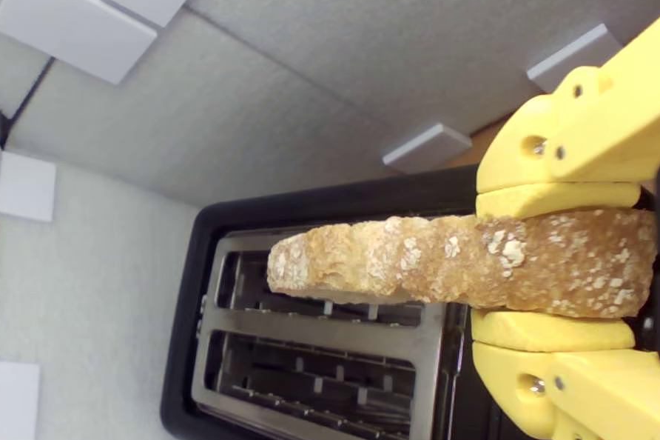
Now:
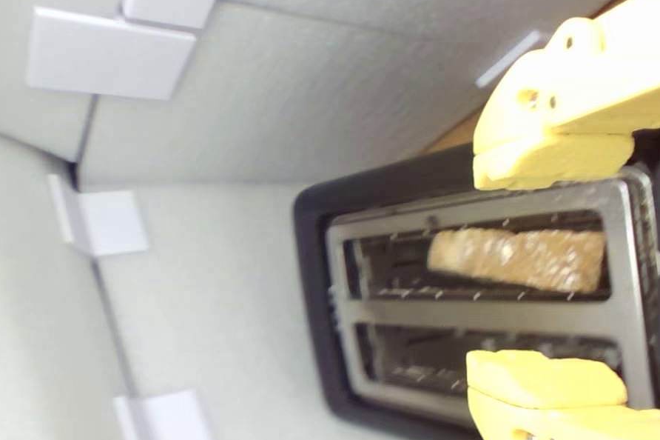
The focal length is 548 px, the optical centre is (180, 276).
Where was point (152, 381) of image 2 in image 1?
[1, 345]
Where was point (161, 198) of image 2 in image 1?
[75, 183]
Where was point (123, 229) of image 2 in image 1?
[29, 196]
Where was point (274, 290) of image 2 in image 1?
[155, 301]
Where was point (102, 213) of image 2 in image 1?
[18, 175]
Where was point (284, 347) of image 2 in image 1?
[148, 355]
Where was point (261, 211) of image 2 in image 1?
[165, 228]
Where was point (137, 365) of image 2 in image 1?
out of view
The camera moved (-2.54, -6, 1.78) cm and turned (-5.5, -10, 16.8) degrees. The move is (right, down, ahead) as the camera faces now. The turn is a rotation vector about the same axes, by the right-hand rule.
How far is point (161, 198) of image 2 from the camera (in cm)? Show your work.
In image 1: (75, 183)
Lens distortion: small
With the camera's turn undone = (75, 183) rotated by (5.5, 10, -16.8) degrees = (140, 152)
Parallax in y = 152 - 198 = -46 px
Pixels from centre = 152 - 276 = -124 px
Depth = (focal length * move down - pixels from centre * move ahead) / parallax = (548 * (-6) - (-124) * 1.78) / (-46) = (-3288 - (-220.72)) / (-46) = -3067.28 / (-46) = 66.7 cm
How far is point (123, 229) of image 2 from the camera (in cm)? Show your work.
In image 1: (29, 196)
Lens distortion: small
With the camera's turn undone = (29, 196) rotated by (5.5, 10, -16.8) degrees = (102, 179)
Parallax in y = 179 - 229 = -50 px
Pixels from centre = 179 - 276 = -97 px
Depth = (focal length * move down - pixels from centre * move ahead) / parallax = (548 * (-6) - (-97) * 1.78) / (-50) = (-3288 - (-172.66)) / (-50) = -3115.34 / (-50) = 62.3 cm
